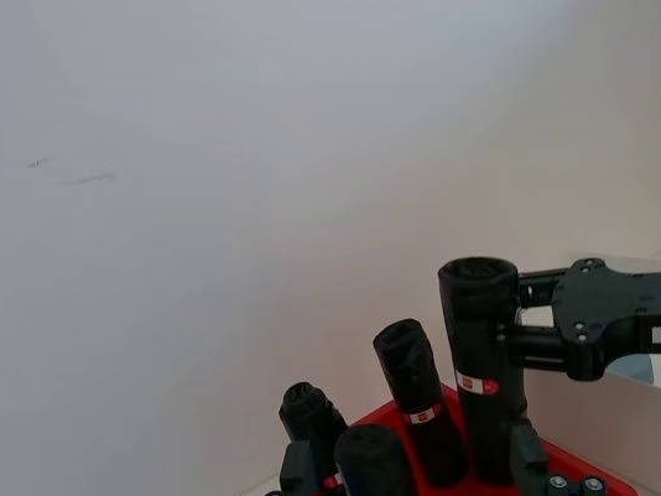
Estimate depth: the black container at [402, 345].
The black container at [402, 345] has a depth from the camera of 0.392m.

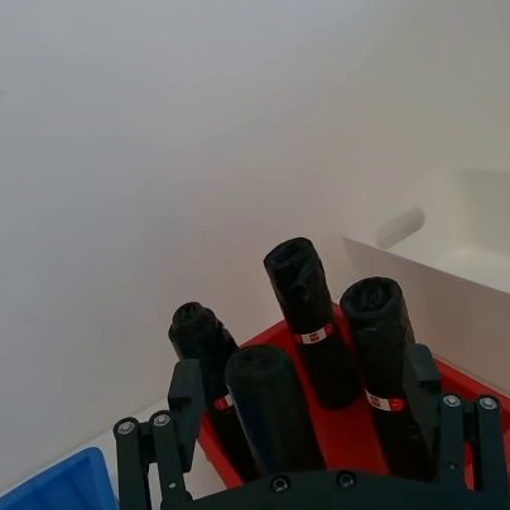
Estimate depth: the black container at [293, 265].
The black container at [293, 265] has a depth from the camera of 0.393m.

